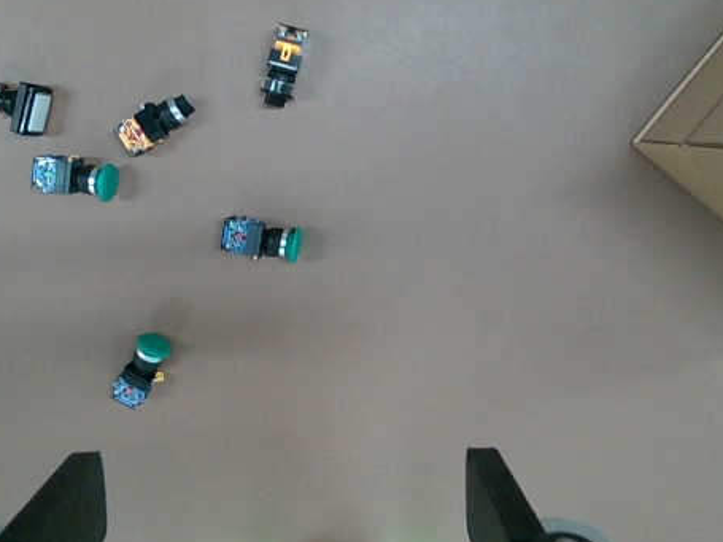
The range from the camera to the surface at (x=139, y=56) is 23.4 inches.
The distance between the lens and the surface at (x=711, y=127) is 20.6 inches.
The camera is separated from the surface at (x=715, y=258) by 26.4 inches.
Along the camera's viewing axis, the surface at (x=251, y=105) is 24.0 inches out.
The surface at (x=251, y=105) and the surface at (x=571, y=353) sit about 17.1 inches from each other.
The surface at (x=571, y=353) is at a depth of 27.2 inches.
